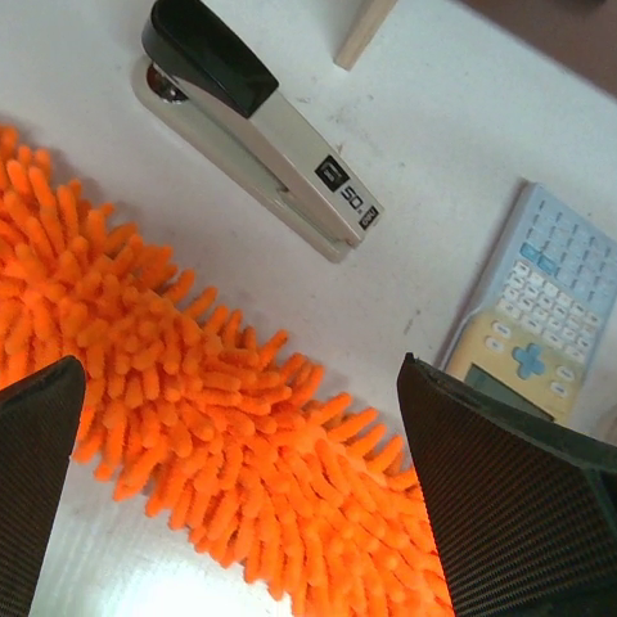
- Along the approach direction, how far must the gripper still advance to reach the calculator at [530, 333]?
- about 9 cm
- Compute the depth of the stapler at [201, 77] in camera coordinates.
- about 22 cm
- How far left/right must the TCP travel to sit in line with the calculator at [530, 333]?
- right by 16 cm
